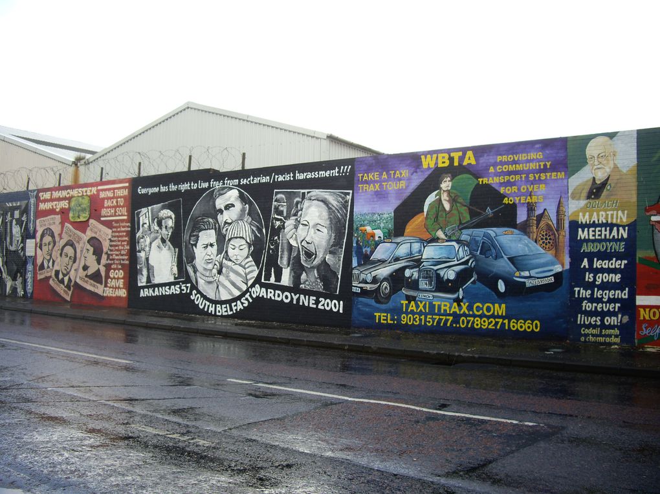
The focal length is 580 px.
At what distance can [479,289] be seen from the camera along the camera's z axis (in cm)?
1391

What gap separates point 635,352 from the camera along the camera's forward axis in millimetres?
11758

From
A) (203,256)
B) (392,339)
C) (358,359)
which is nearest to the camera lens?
(358,359)

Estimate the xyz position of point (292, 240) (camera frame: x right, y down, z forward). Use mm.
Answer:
(-1120, -201, 17266)

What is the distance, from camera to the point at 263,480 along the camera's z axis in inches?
179

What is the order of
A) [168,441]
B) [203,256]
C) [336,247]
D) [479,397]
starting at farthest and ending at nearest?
1. [203,256]
2. [336,247]
3. [479,397]
4. [168,441]

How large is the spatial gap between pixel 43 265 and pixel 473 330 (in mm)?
19015

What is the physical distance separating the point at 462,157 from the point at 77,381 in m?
10.1

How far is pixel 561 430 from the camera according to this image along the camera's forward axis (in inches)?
247

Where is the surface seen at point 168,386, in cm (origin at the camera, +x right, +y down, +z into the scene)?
(-228, 197, 823)

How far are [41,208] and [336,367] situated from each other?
1945 centimetres

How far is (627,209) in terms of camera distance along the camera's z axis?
12.5 m

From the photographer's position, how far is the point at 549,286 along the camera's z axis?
13.1m

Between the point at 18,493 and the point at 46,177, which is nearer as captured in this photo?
the point at 18,493

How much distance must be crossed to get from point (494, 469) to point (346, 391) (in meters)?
3.49

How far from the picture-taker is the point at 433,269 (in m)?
14.6

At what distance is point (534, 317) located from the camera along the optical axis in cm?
1322

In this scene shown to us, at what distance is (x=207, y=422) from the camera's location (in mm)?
6277

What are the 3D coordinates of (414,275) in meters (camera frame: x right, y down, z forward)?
(2.15, 0.72, 14.84)

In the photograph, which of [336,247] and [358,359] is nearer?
[358,359]

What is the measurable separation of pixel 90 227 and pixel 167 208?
4522 millimetres

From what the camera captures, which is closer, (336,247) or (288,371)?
(288,371)

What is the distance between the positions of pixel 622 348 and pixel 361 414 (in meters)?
7.95
